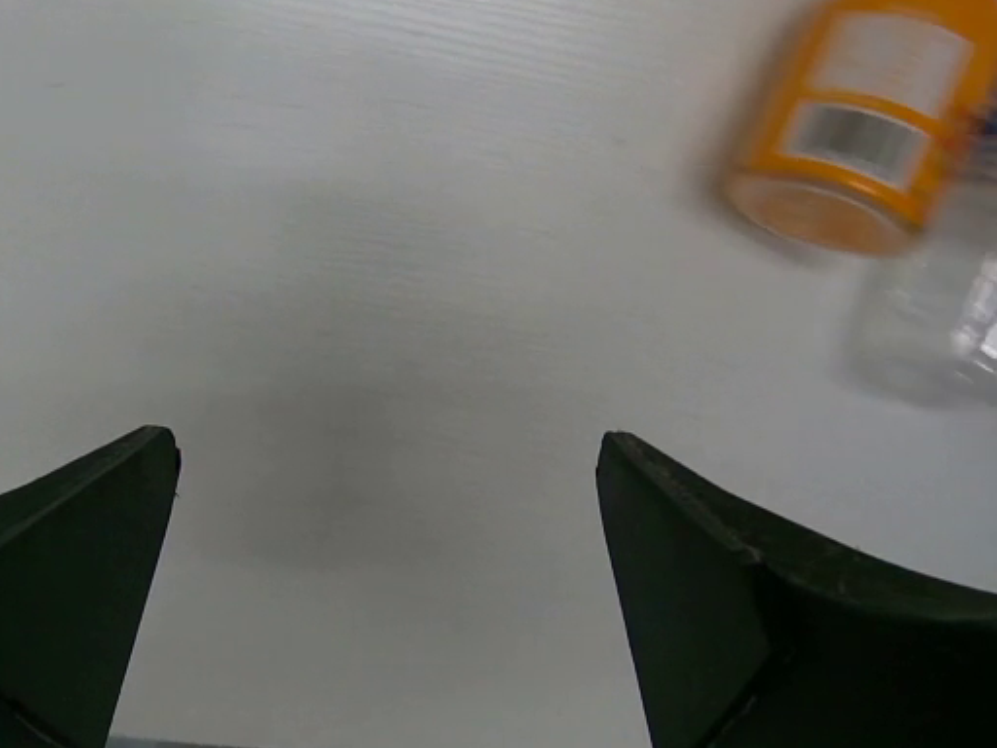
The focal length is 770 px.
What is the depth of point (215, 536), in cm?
33.4
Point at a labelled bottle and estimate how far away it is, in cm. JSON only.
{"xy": [955, 322], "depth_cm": 32.1}
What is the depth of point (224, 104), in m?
0.282
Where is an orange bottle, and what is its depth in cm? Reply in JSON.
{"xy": [873, 104], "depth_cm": 23.0}
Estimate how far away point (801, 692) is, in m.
0.072
